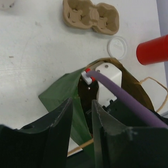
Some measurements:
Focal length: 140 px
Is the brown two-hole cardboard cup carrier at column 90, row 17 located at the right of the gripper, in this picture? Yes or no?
yes
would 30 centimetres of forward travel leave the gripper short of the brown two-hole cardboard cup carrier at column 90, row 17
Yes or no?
yes
